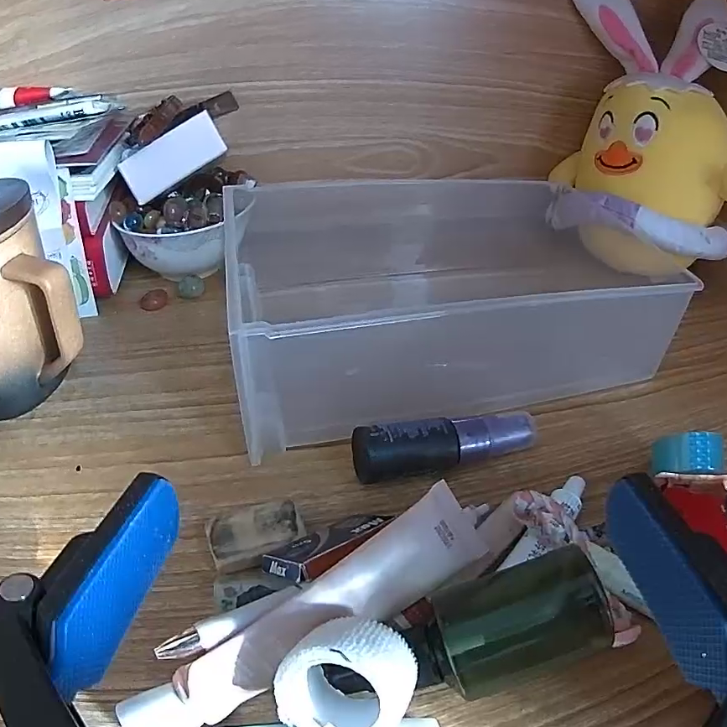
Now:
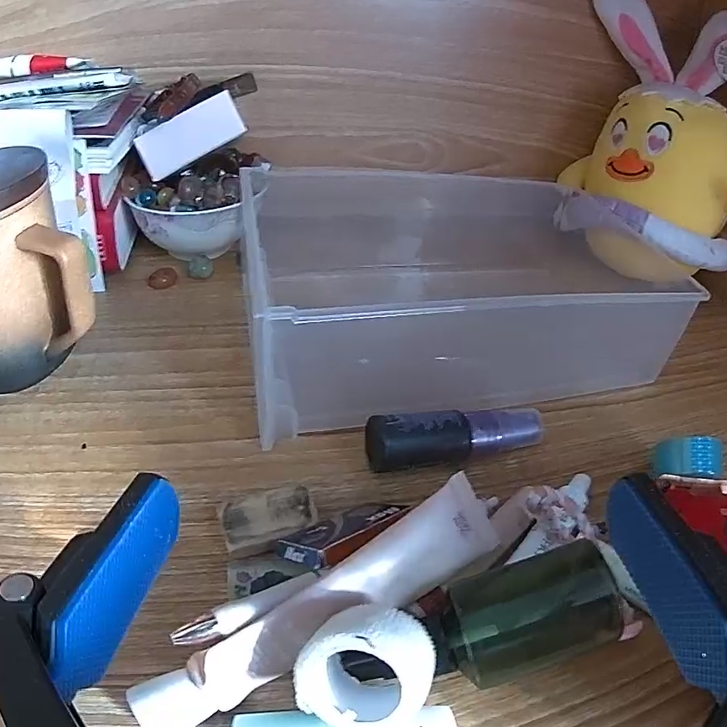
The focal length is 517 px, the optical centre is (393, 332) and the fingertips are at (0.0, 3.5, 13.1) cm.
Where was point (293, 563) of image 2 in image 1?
[276, 577]
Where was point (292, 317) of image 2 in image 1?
[266, 332]
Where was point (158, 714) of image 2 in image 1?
out of view
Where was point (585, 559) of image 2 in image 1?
[575, 565]
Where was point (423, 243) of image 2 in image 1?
[413, 250]
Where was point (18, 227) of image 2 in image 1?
[2, 258]
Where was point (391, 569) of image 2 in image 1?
[371, 582]
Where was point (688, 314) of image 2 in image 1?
[682, 306]
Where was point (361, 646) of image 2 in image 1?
[337, 659]
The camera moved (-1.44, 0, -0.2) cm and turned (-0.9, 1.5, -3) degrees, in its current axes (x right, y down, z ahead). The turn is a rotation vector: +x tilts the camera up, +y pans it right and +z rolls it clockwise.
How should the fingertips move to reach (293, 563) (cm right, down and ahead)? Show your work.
In image 1: (276, 577)
Lens distortion: too large to triangulate
Depth ≈ 17.1 cm
Right of the camera ≈ -3.6 cm
Down from the camera ≈ 8.4 cm
Offset = (right, down, depth) − fingertips = (-3.6, 8.4, 17.1) − (0.0, 3.5, 13.1) = (-3.6, 4.9, 4.0) cm
Between the fingers? no
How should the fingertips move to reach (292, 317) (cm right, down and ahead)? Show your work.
In image 1: (266, 332)
Lens distortion: small
Corrected for the turn = (266, 332) rotated by (0.9, -1.5, 3) degrees = (252, 317)
Shift in x = 252 − 292 = -40 px
Pixels from centre = 252 − 393 = -141 px
Depth = (focal length × move right − pixels from centre × move ahead) ÷ shift = (517 × (-1.44) − (-141) × (-0.2)) ÷ (-40) = (-744.48 − 28.2) ÷ (-40) = -772.68 ÷ (-40) = 19.3 cm
Right of the camera = (x − centre x) × depth ÷ focal length = (292 − 393) × 19.3 ÷ 517 = -3.8 cm
Down from the camera = (y − centre y) × depth ÷ focal length = (317 − 332) × 19.3 ÷ 517 = -0.6 cm
Offset = (right, down, depth) − fingertips = (-3.8, -0.6, 19.3) − (0.0, 3.5, 13.1) = (-3.8, -4.1, 6.2) cm
Between the fingers? no
